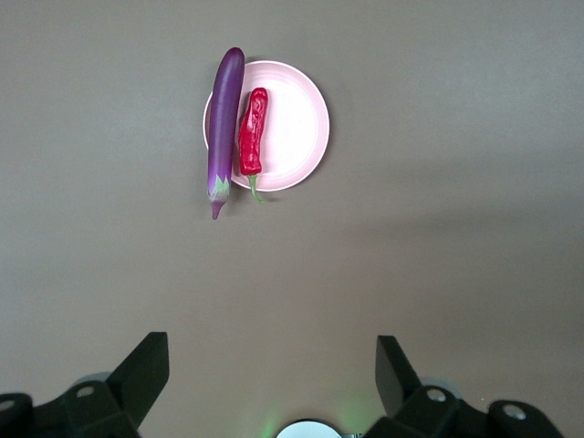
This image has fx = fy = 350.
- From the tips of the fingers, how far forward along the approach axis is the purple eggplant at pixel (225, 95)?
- 14.1 in
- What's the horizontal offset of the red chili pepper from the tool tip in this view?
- left by 2.2 in
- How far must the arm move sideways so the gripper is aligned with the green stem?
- left by 2.3 in
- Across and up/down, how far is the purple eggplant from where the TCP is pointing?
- left by 3.5 in and up by 8.4 in
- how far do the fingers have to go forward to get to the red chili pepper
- 15.3 in
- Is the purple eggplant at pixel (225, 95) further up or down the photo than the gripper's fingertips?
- up
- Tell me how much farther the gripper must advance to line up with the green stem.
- 16.2 in
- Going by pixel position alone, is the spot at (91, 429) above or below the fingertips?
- below
